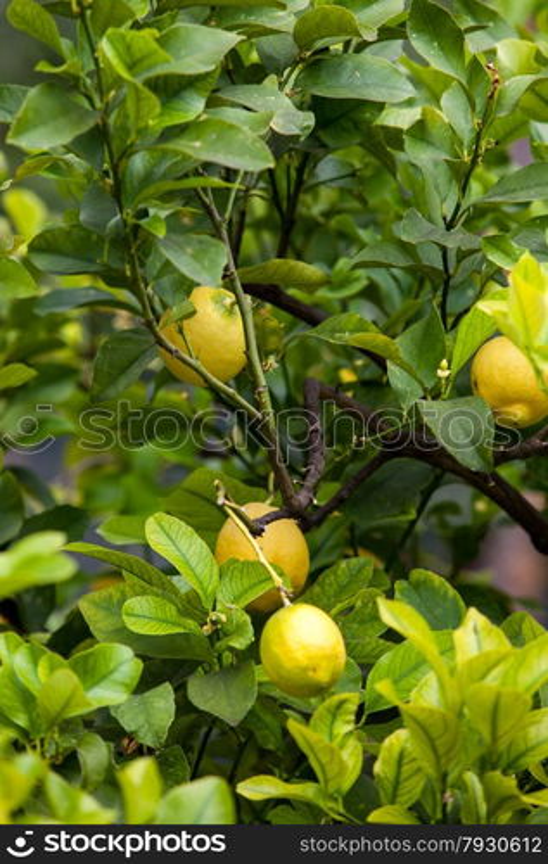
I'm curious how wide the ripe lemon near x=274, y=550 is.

About 0.07 m

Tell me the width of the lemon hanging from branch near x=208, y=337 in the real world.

About 0.06 m

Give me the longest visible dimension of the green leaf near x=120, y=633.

About 0.09 m

